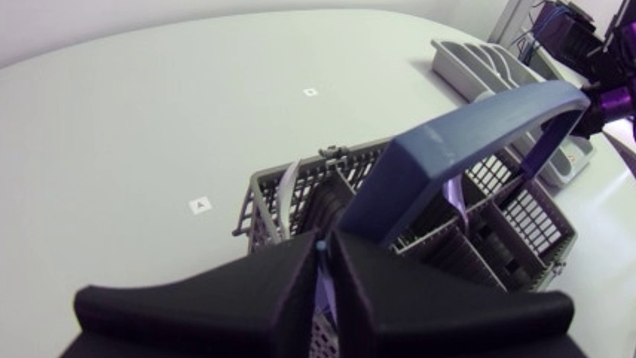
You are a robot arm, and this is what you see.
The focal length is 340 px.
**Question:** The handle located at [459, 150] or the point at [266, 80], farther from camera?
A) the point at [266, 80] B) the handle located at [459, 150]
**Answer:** A)

